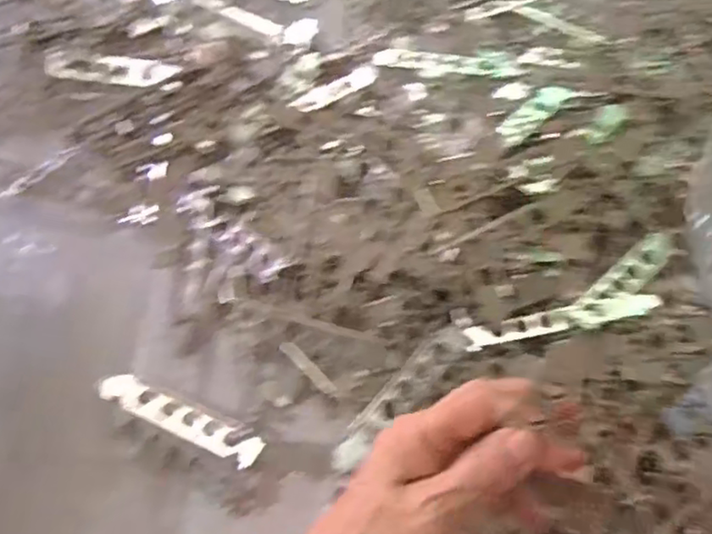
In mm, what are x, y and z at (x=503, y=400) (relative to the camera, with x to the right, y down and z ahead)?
(74, 67, 327)

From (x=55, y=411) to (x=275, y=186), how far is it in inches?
8.18

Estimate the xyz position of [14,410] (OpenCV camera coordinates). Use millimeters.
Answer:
(-216, 91, 406)

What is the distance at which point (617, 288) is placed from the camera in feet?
1.37

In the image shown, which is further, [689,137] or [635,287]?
[689,137]

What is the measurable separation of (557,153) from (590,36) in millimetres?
142

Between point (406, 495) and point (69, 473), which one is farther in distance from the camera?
point (69, 473)

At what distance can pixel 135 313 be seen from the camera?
455mm

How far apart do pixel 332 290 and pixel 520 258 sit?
0.12 meters

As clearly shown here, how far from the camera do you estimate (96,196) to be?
48.1cm

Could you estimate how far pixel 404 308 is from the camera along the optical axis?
1.376 ft

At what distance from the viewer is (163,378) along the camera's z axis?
0.42 meters

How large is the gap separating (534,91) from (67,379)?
15.73 inches

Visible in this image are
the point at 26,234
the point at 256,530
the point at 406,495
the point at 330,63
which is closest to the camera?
the point at 406,495

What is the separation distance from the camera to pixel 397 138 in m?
0.47

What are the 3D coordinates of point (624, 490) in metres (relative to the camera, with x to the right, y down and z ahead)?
(0.160, 0.133, 0.390)

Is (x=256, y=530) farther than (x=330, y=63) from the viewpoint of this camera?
No

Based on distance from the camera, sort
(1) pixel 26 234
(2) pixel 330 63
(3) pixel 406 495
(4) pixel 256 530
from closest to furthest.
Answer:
(3) pixel 406 495, (4) pixel 256 530, (1) pixel 26 234, (2) pixel 330 63

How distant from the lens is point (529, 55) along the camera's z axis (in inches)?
20.83

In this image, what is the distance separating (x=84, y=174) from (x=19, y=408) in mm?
178

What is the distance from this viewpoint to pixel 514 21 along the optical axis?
0.55 metres

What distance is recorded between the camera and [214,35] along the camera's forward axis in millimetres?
520

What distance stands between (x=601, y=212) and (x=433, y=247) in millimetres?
123
